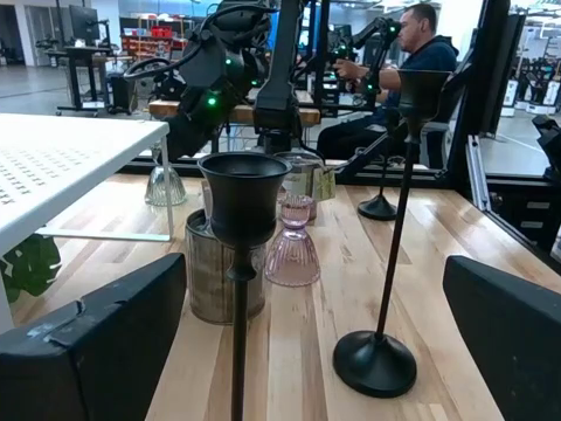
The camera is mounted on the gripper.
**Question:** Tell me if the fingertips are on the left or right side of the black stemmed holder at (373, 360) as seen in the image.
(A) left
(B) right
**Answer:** A

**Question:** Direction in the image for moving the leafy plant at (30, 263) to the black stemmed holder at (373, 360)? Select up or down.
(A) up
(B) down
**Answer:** B

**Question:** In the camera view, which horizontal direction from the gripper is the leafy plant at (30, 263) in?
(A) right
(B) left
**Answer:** B

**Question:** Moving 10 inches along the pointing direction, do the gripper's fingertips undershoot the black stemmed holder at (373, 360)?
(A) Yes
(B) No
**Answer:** B

